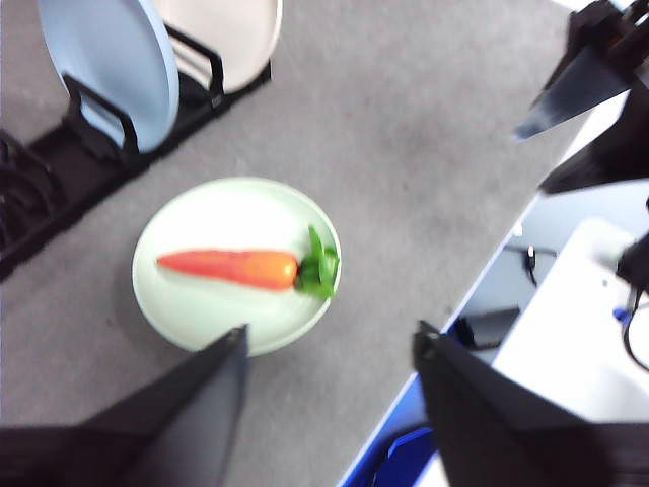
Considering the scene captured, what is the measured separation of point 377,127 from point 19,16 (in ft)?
1.852

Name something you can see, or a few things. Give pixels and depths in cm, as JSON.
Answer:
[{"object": "carrot", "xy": [228, 266], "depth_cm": 45.6}, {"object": "plate", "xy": [218, 217], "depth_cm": 50.2}]

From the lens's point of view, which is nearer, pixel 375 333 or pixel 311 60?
pixel 375 333

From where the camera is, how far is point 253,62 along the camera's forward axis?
0.559 meters

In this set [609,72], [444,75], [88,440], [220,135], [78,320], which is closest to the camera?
[88,440]

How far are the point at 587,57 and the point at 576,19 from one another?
0.075ft

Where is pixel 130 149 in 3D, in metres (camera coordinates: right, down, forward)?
(-0.223, -0.104, 0.511)

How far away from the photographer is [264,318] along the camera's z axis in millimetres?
449

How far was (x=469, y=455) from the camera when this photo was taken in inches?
3.76

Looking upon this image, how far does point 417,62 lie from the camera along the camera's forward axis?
67.1cm

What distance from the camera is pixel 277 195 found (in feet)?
1.650

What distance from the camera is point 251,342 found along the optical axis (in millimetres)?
430

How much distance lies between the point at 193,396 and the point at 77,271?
1.464 feet

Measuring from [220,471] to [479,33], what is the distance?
761 mm

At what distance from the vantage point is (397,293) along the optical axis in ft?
1.561

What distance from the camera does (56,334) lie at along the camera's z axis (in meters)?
0.437

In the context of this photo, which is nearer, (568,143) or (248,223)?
(248,223)

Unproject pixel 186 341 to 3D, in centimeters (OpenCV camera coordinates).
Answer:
(-13.2, 8.8, 41.8)
